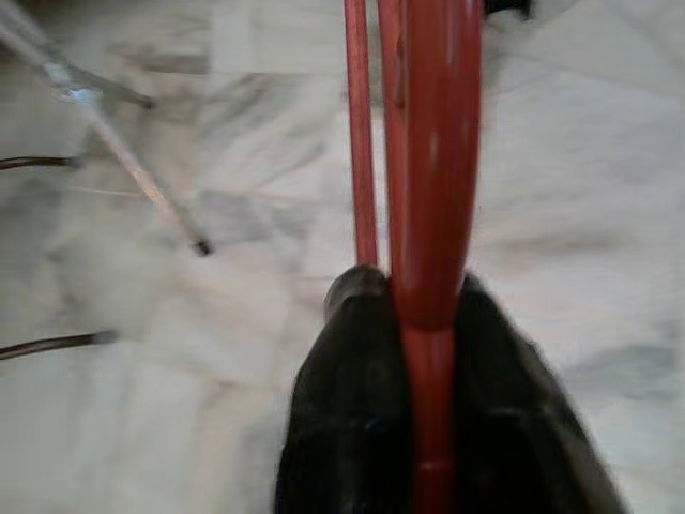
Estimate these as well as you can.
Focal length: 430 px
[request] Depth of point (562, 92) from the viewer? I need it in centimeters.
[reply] approximately 83.3 cm
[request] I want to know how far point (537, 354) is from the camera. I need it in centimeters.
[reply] approximately 6.2 cm
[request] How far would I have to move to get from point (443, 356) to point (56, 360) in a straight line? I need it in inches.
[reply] approximately 39.3 in
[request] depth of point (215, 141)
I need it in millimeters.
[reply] approximately 959 mm
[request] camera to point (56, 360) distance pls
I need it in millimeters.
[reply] approximately 845 mm
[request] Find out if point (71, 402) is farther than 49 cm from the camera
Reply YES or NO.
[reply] YES
